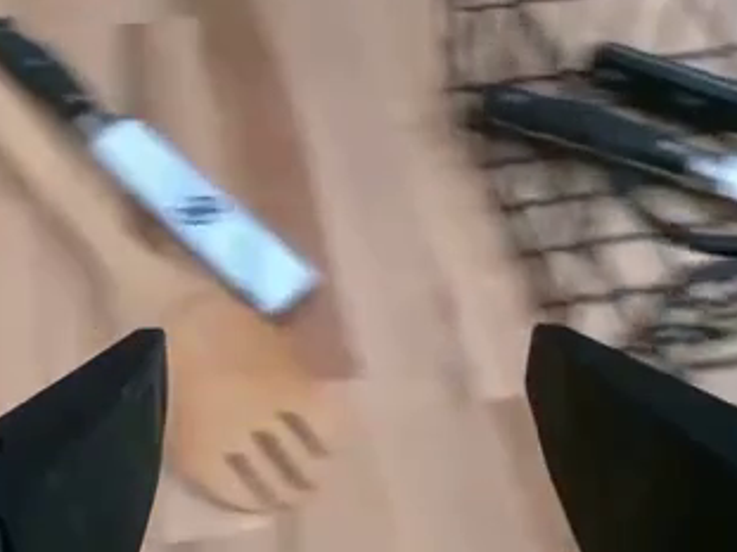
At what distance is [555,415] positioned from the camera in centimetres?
10.1

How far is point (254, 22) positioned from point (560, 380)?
0.356 m

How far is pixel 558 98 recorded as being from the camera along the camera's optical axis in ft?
1.165

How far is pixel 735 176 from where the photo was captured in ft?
1.138

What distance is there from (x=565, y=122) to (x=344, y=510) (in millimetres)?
194

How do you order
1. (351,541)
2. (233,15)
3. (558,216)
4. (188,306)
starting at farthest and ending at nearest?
1. (233,15)
2. (558,216)
3. (188,306)
4. (351,541)

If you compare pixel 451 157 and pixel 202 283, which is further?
pixel 451 157

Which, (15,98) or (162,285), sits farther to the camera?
(15,98)

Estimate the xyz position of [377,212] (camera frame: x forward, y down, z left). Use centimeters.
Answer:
(34.2, -2.9, -0.3)

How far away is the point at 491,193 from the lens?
351 mm

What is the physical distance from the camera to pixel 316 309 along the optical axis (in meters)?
0.313

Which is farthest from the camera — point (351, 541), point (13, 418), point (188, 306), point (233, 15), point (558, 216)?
point (233, 15)

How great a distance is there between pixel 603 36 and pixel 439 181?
0.137 meters

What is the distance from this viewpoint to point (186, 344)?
0.300m

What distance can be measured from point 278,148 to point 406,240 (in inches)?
3.08

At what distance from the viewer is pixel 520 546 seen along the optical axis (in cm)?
26.7

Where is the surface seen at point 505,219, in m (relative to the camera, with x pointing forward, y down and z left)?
(0.343, -0.025, -0.059)

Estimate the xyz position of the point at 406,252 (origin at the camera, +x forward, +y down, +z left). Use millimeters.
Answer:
(331, -11, -15)

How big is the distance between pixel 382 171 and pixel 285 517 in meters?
0.161

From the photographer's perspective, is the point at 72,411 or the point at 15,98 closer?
the point at 72,411

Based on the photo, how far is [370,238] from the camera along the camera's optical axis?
33.3cm

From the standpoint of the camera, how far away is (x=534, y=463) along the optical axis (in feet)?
0.930

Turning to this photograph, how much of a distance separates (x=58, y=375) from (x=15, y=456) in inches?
9.50
